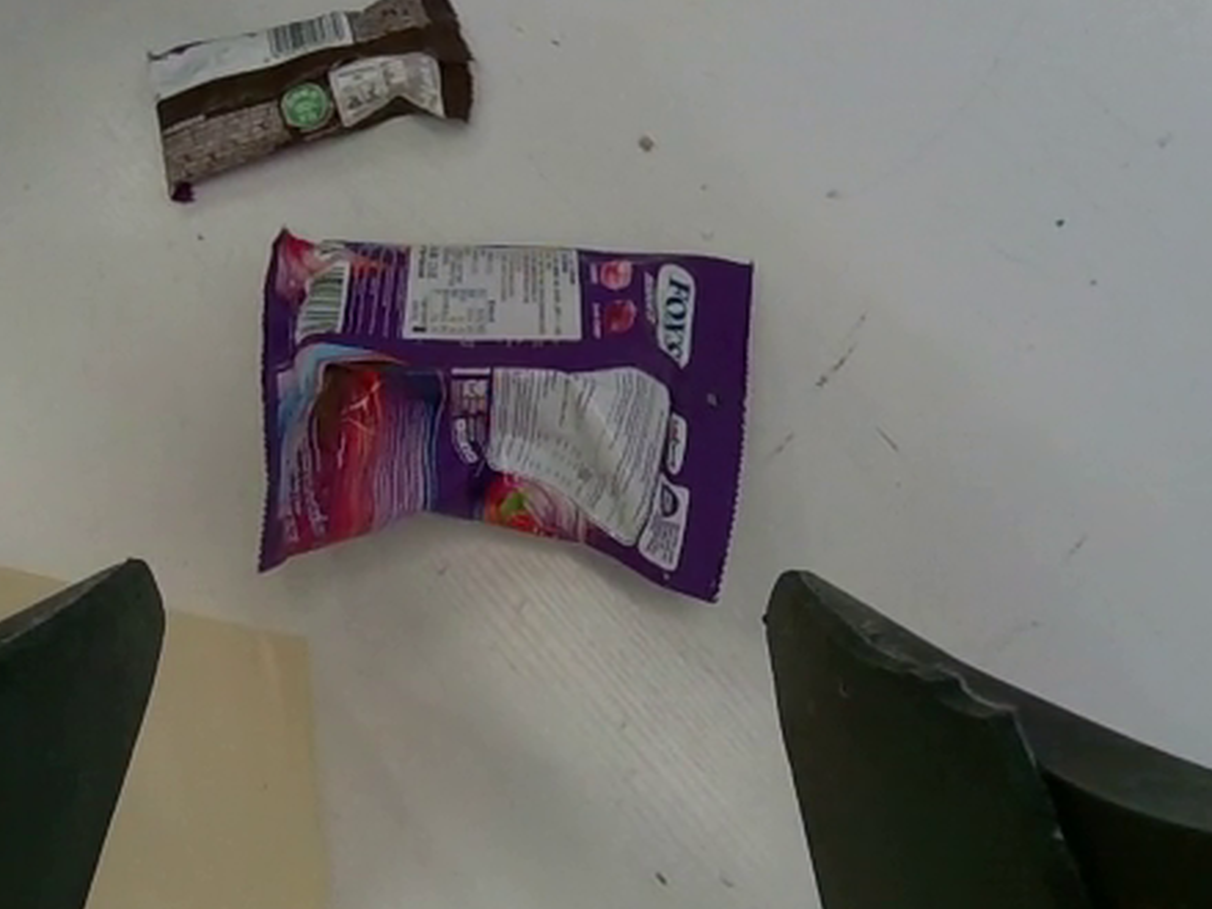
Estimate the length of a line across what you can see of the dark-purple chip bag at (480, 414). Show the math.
Real size ≈ 16.1 cm
Endpoints: (264, 402), (743, 429)
Apparent size = √((743 - 264)² + (429 - 402)²) = 480 px
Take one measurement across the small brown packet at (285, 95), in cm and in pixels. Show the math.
Real size ≈ 11.8 cm
Endpoints: (162, 128), (465, 48)
Apparent size = √((465 - 162)² + (128 - 48)²) = 313 px
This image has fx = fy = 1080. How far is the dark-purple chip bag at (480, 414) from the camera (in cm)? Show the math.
Depth = focal length · real size / apparent size = 1080 · 16.1 / 480 = 36.2 cm
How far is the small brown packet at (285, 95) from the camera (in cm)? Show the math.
Depth = focal length · real size / apparent size = 1080 · 11.8 / 313 = 40.7 cm
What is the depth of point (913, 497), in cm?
38.7
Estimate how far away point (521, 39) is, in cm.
42.5
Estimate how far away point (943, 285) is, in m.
0.403
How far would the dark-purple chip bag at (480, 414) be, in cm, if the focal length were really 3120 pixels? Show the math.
Depth = focal length · real size / apparent size = 3120 · 16.1 / 480 = 104.7 cm
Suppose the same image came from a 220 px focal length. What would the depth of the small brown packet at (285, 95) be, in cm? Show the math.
Depth = focal length · real size / apparent size = 220 · 11.8 / 313 = 8.3 cm
